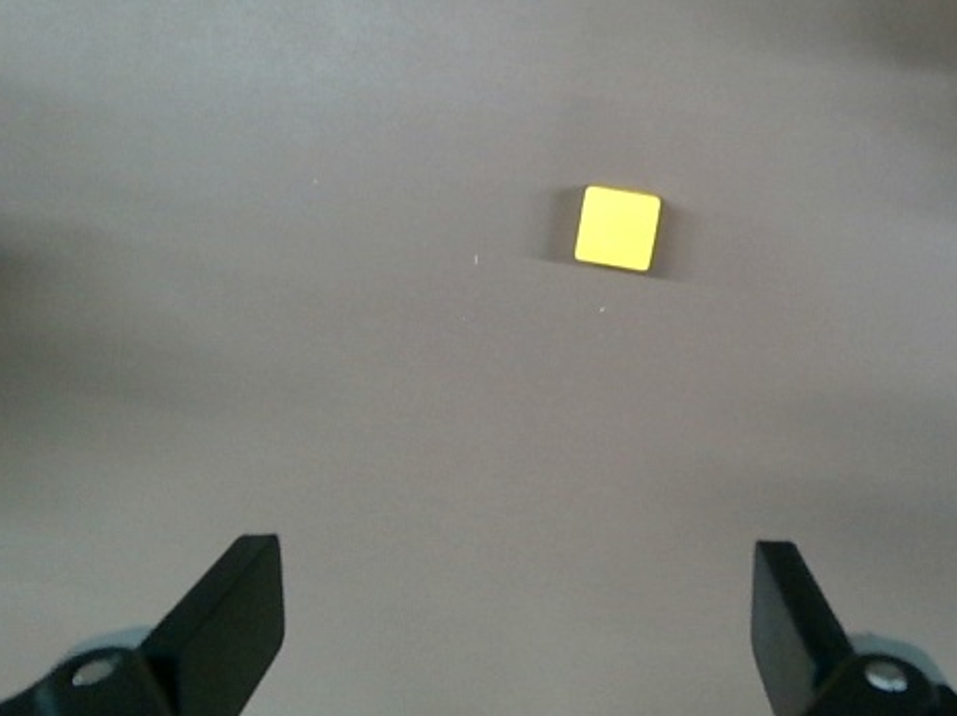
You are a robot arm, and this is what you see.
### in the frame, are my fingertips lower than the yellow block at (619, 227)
Yes.

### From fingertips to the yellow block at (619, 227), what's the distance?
The gap from the gripper tips to the yellow block at (619, 227) is around 38.5 centimetres.

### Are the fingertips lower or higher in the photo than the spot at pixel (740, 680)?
In the photo, the fingertips appear higher than the spot at pixel (740, 680).

